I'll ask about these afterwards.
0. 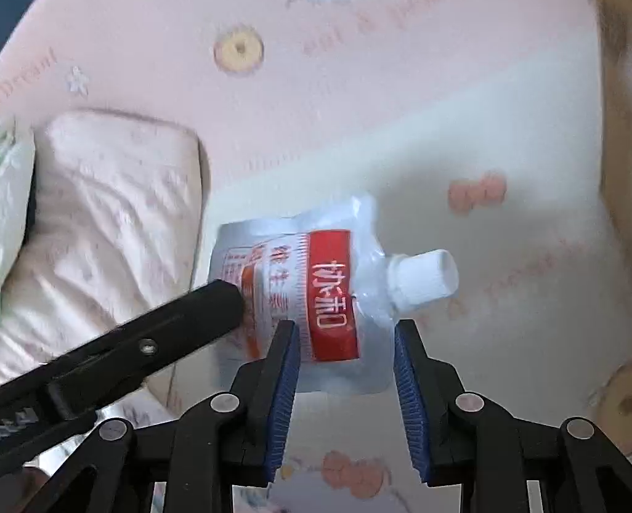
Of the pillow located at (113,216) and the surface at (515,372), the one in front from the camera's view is the surface at (515,372).
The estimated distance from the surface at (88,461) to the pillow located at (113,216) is 0.448 m.
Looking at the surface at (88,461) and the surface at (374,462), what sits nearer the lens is the surface at (88,461).
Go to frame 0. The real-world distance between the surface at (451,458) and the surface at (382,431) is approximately 0.218 m.
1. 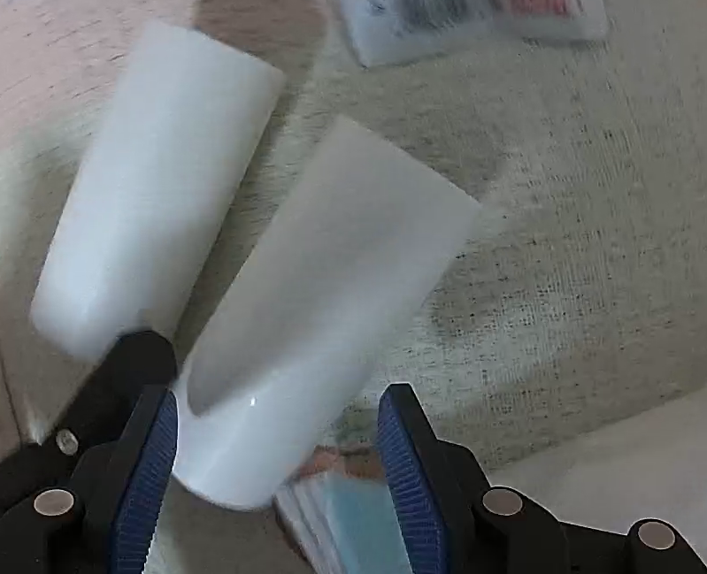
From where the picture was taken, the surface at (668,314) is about 0.121 m away.
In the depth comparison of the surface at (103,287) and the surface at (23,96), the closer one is the surface at (103,287).
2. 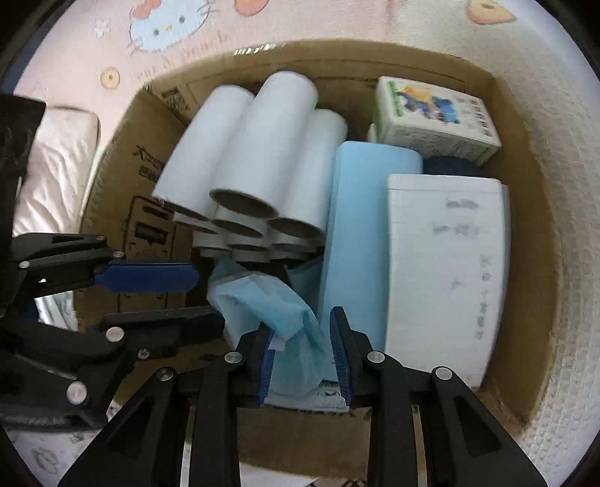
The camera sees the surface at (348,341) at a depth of 0.084 m.
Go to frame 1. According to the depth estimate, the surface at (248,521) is 0.161 m from the camera.
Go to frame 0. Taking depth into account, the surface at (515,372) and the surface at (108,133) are 0.554 m apart.
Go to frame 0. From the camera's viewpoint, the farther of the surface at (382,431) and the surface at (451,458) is the surface at (382,431).
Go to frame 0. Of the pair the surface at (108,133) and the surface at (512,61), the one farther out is the surface at (108,133).
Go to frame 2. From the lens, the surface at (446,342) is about 0.099 m away.
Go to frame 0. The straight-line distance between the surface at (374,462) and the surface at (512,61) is 0.431 m.
